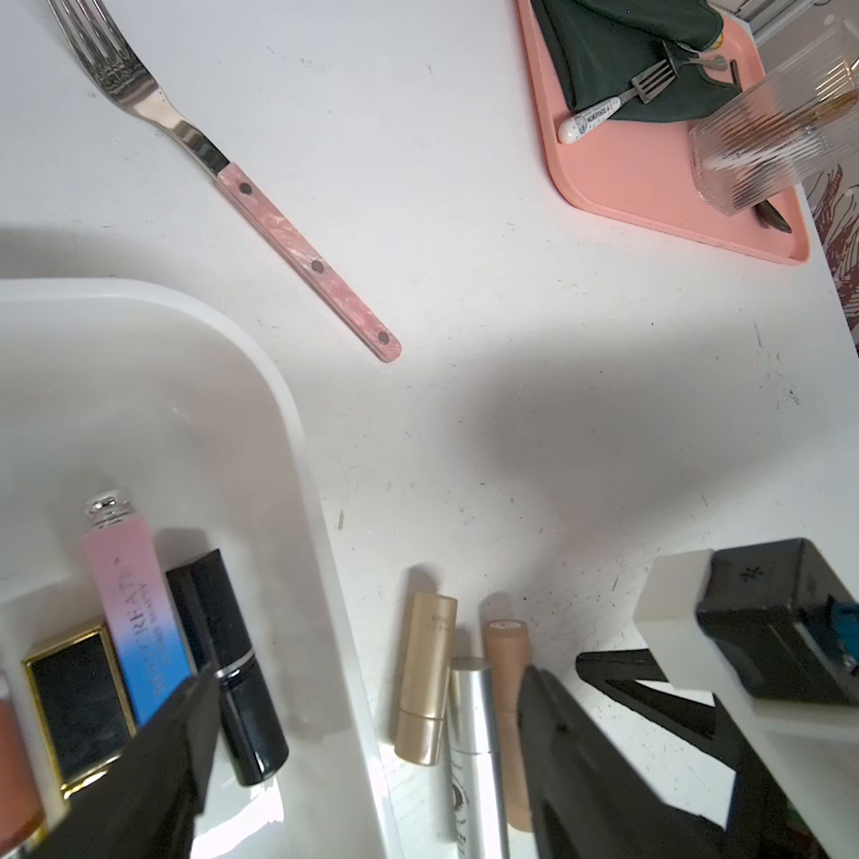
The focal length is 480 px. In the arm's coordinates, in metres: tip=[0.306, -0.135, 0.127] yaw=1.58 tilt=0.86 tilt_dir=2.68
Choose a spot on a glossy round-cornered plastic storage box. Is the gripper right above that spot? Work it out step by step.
Glossy round-cornered plastic storage box: pixel (285, 416)
Going straight down, the gripper lands at: (247, 632)
Error right in the picture ≈ -0.004 m
Error up in the picture ≈ 0.065 m
Picture right, in the arm's axes = (cos(yaw), sin(yaw)) = (cos(1.58), sin(1.58)) = (-0.009, 1.000)
Picture up, in the arm's axes = (-sin(yaw), cos(yaw)) = (-1.000, -0.009)
Move = error right × picture right + error up × picture up = -0.004 × (-0.009, 1.000) + 0.065 × (-1.000, -0.009) = (-0.065, -0.005) m
Goal = tip + move = (0.306, -0.135) + (-0.065, -0.005) = (0.241, -0.140) m
Length of the move = √((-0.065)² + (-0.005)²) = 0.065 m
Lined up (within 0.02 m)? 0.065 ≥ 0.02, so no
